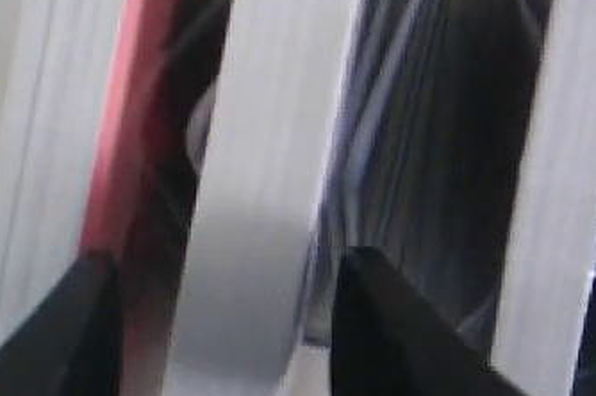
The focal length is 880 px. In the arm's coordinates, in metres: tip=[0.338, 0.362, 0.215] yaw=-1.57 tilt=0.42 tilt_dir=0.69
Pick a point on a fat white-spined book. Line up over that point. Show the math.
Fat white-spined book: at (270, 49)
Spot straight below the gripper: (236, 309)
Gap right in the image ≈ 0.004 m
Gap up in the image ≈ 0.037 m
Image right, in the arm's axes = (cos(yaw), sin(yaw)) = (cos(-1.57), sin(-1.57)) = (0.001, -1.000)
Image up, in the arm's axes = (-sin(yaw), cos(yaw)) = (1.000, 0.001)
Move = gap right × image right + gap up × image up = 0.004 × (0.001, -1.000) + 0.037 × (1.000, 0.001) = (0.037, -0.004) m
New position = tip + move = (0.338, 0.362) + (0.037, -0.004) = (0.375, 0.358) m
Length of the move = √(0.037² + (-0.004)²) = 0.037 m
Lined up before the move (within 0.02 m)? 0.037 ≥ 0.02, so no
